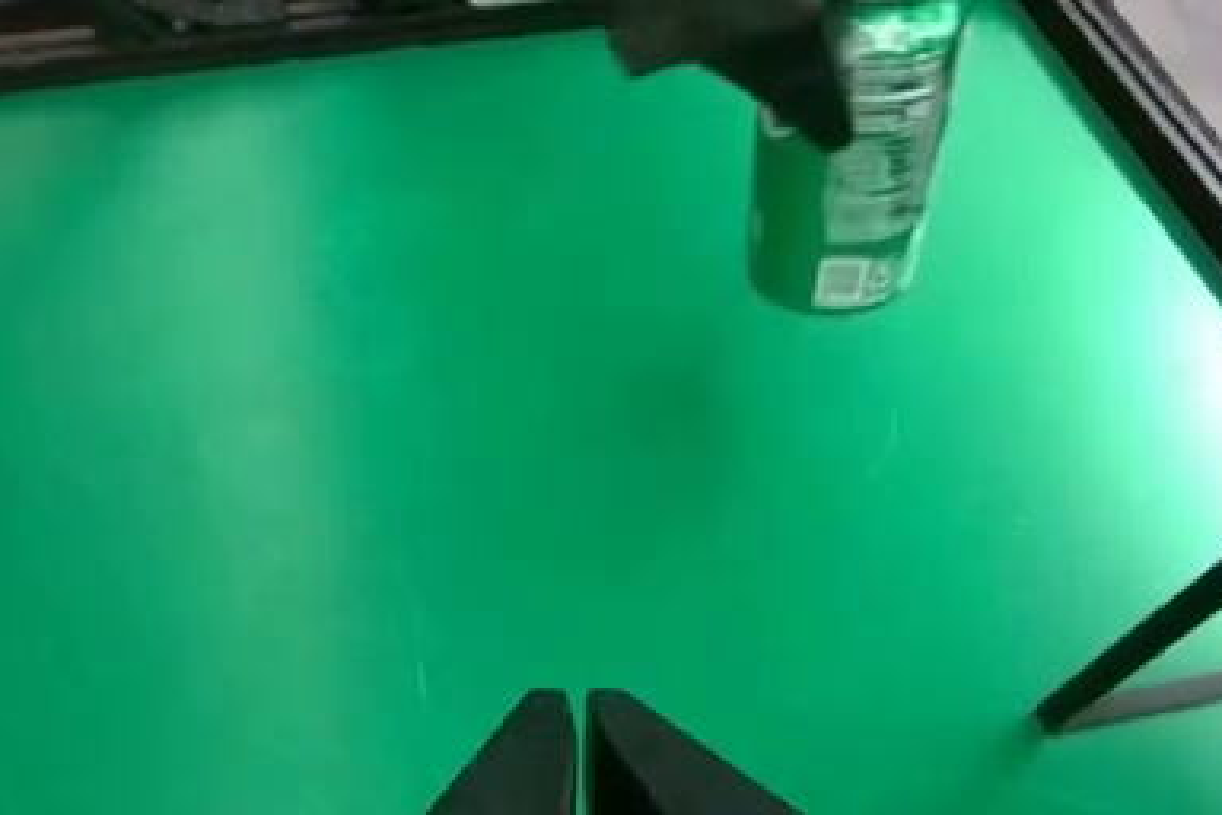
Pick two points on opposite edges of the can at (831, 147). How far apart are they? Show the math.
Real size ≈ 6.0 cm
Edge pixels: (758, 135), (934, 165)
Apparent size = sqrt((934 - 758)^2 + (165 - 135)^2) = 179 px
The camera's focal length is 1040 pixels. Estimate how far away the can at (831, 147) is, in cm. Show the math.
Distance from the camera = focal length * real size / apparent size = 1040 * 6.0 / 179 = 34.9 cm
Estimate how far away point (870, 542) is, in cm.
41.5
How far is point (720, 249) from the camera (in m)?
0.495
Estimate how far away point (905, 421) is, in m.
0.446
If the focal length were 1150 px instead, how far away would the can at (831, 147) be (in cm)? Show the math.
Distance from the camera = focal length * real size / apparent size = 1150 * 6.0 / 179 = 38.5 cm
